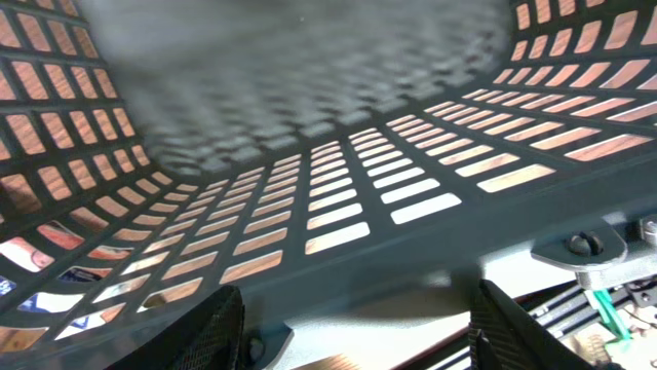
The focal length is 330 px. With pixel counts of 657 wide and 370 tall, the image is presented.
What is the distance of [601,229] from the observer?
3.76 inches

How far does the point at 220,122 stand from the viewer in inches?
12.50

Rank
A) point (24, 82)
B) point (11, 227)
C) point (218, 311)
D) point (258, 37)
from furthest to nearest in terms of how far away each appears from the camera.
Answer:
1. point (258, 37)
2. point (24, 82)
3. point (11, 227)
4. point (218, 311)

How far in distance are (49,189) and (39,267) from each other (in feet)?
0.174

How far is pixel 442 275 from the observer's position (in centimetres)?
9.8

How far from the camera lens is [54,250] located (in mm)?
189

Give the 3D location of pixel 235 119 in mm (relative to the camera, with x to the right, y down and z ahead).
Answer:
(-90, -63, 317)

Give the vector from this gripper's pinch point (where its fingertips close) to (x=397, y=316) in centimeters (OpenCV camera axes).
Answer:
(2.1, 0.6, 0.5)

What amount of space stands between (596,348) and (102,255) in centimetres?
52.0

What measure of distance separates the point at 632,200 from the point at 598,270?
0.081 feet

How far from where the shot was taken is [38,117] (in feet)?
0.694

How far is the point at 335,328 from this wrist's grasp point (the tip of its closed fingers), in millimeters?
11

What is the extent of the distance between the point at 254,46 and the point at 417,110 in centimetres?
16.1

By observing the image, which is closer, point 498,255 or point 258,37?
point 498,255

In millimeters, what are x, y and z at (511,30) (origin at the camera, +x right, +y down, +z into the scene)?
(165, -142, 301)

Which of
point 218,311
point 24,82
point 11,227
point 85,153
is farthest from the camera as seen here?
point 85,153

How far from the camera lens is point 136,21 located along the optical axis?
11.66 inches

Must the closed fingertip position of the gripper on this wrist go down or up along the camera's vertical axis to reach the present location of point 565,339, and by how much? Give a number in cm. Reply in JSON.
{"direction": "down", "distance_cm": 14.9}

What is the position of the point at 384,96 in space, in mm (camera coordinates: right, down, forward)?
(51, -85, 317)

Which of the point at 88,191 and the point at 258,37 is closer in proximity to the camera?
the point at 88,191

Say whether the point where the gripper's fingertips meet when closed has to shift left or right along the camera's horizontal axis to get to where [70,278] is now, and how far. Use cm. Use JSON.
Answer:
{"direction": "left", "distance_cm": 14.1}

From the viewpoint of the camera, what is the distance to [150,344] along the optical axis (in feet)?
0.213

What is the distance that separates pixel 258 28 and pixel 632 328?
52.5 cm

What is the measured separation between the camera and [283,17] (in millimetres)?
300

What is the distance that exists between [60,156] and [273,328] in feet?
0.697

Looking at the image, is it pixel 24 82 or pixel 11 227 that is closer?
pixel 11 227

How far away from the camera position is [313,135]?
0.322 meters
